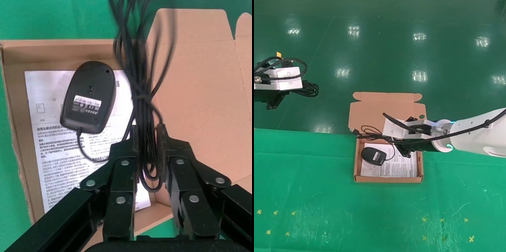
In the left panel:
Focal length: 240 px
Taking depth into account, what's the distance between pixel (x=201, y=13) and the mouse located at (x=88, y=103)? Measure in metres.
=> 0.231m
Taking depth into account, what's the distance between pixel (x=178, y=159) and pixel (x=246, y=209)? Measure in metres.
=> 0.040m
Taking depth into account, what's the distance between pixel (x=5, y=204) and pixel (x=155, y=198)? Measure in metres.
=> 0.203m
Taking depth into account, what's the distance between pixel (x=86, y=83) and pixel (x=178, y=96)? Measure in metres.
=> 0.131m
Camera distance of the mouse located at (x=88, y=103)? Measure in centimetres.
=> 29.3cm
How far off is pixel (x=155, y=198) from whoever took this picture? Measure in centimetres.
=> 35.8cm
